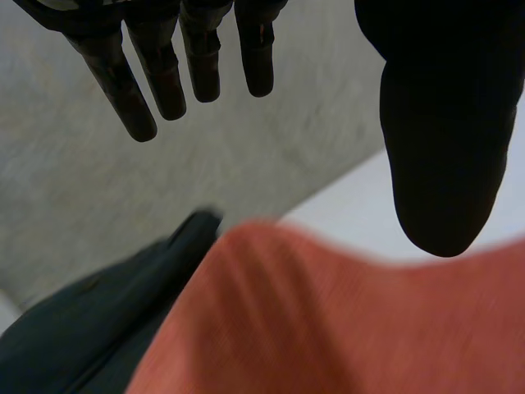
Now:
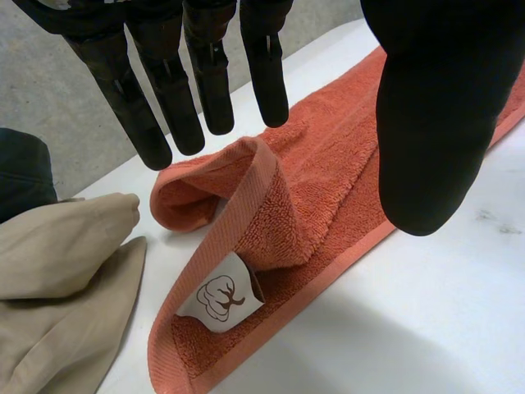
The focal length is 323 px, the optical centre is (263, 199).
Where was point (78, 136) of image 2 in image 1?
[235, 198]
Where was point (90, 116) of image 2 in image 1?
[247, 180]
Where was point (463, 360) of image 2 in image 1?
out of view
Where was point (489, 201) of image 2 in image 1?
out of view
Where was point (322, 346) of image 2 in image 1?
out of view
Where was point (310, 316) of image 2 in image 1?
out of view
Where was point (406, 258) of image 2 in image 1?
out of view
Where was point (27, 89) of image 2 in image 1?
[201, 157]
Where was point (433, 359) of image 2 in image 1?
out of view
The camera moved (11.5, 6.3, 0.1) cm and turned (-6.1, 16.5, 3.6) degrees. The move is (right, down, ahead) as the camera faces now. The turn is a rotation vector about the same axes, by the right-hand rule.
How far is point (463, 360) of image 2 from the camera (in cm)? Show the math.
Same point in image 1: out of view, so can't triangulate
Depth by eye ~ 14.0 cm
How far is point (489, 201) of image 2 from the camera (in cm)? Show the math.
Same point in image 1: out of view, so can't triangulate
Depth by eye ~ 20.4 cm
